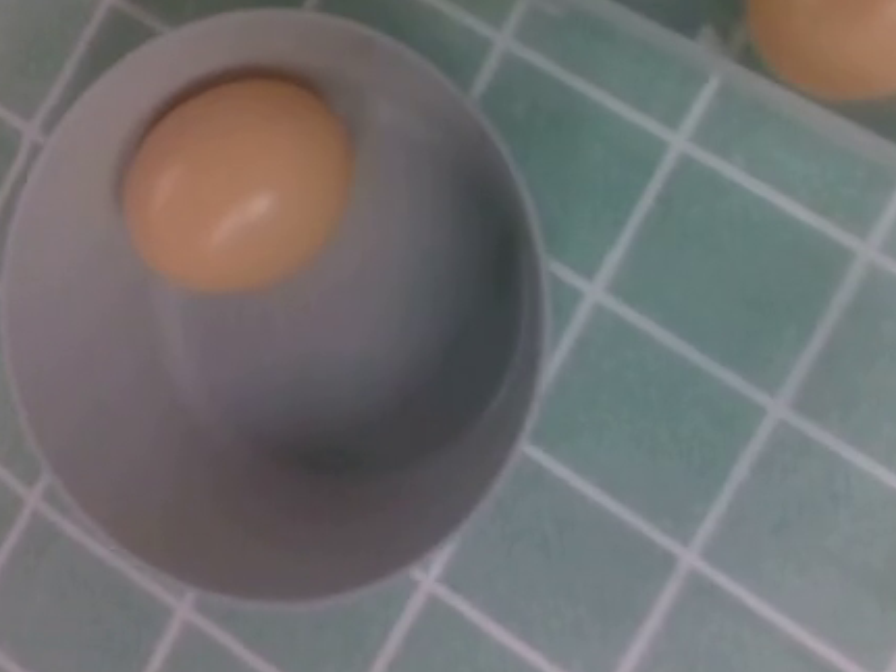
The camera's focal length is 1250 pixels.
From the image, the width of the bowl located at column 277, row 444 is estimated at 120 millimetres.
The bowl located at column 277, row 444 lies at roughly 306 millimetres from the camera.
